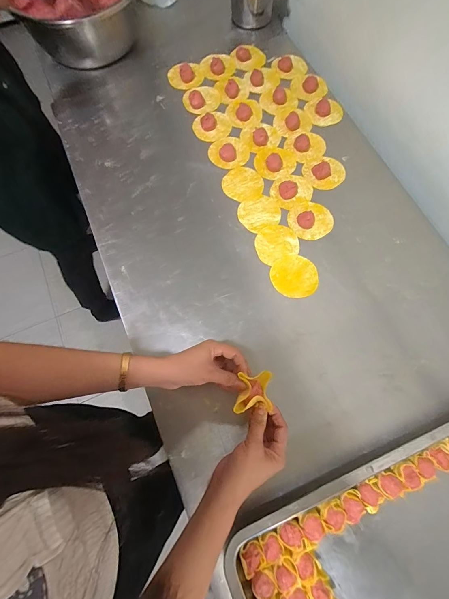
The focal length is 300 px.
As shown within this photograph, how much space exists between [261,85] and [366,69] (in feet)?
0.868

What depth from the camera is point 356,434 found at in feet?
1.525

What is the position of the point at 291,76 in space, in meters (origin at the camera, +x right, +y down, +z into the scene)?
(0.157, -0.516, 0.685)

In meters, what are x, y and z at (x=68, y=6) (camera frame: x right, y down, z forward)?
(-0.337, -0.634, 0.649)

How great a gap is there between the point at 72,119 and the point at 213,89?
12.63 inches

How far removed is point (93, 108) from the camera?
673 mm

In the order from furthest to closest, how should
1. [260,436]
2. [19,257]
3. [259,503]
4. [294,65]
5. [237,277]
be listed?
[19,257], [294,65], [237,277], [259,503], [260,436]

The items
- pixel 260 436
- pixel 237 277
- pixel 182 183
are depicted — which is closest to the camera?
pixel 260 436

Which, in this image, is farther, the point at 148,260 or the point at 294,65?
the point at 294,65

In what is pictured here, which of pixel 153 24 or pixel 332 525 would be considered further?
pixel 153 24

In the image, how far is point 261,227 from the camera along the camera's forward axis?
22.76 inches

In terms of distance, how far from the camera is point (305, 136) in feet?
2.062

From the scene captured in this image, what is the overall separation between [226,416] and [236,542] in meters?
0.152

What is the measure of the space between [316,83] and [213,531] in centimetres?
84.2

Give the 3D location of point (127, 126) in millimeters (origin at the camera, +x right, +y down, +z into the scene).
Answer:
(-212, -380, 661)

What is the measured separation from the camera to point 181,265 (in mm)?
555

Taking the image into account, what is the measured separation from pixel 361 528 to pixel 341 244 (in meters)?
0.448

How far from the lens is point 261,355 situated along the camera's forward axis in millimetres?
501

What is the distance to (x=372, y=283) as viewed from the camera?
0.535m

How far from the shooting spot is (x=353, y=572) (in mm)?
418

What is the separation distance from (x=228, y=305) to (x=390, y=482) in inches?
13.67

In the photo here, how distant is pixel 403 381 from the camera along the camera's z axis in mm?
486
